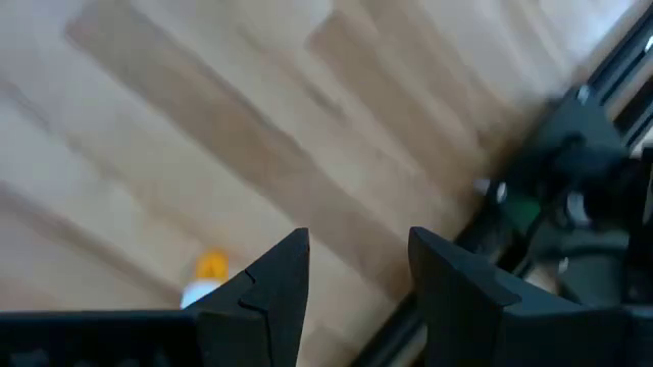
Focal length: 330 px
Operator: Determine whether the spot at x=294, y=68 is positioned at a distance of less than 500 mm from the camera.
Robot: Yes
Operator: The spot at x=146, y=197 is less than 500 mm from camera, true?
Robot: Yes
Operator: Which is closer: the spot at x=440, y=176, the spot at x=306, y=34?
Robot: The spot at x=306, y=34
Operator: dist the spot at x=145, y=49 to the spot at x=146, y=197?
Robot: 92 mm
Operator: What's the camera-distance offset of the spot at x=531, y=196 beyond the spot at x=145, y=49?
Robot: 74 mm
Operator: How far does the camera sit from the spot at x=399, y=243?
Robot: 281 mm
